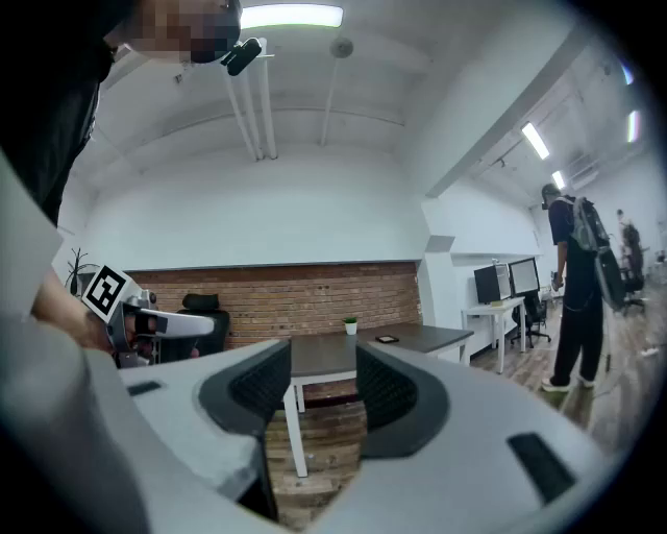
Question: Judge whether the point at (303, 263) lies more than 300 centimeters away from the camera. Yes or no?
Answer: no

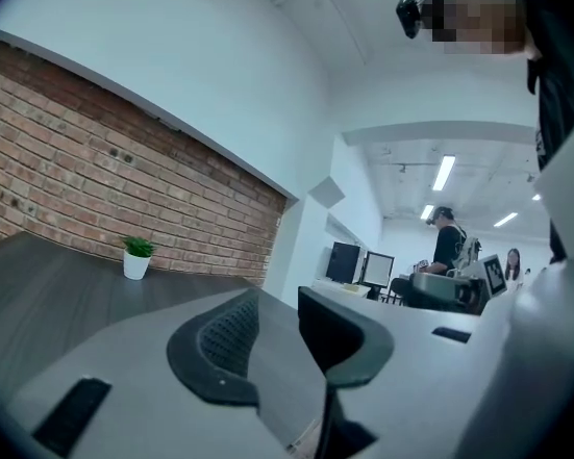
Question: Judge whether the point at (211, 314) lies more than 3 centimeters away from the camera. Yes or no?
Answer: yes

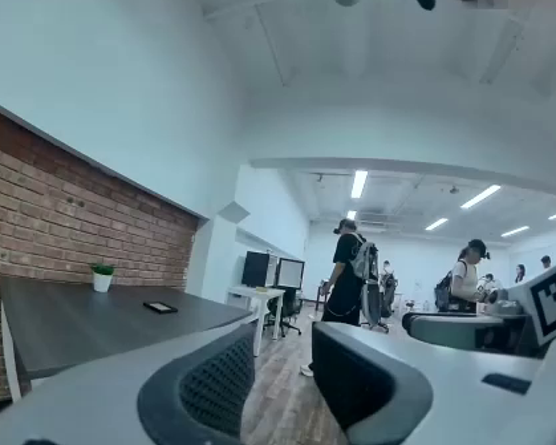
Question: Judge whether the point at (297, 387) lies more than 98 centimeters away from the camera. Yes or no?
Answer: yes

